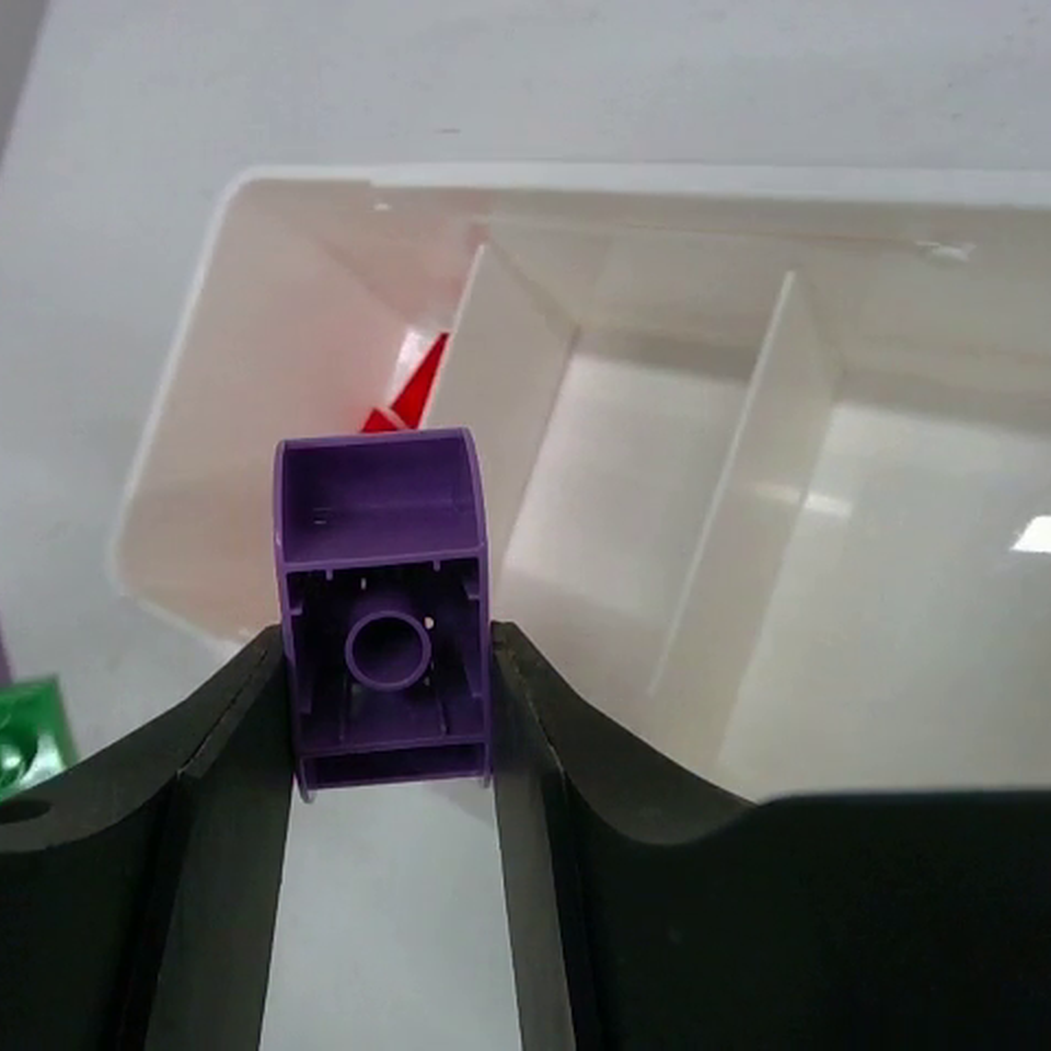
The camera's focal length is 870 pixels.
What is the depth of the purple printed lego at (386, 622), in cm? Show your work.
Real size ≈ 5.6 cm
Opposite edges: (372, 434), (399, 781)
Apparent size = √((399 - 372)² + (781 - 434)²) = 348 px
Depth = focal length × real size / apparent size = 870 × 5.6 / 348 = 14.0 cm
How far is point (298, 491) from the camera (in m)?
0.142
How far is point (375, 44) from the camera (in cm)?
38.3
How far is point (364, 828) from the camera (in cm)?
31.5
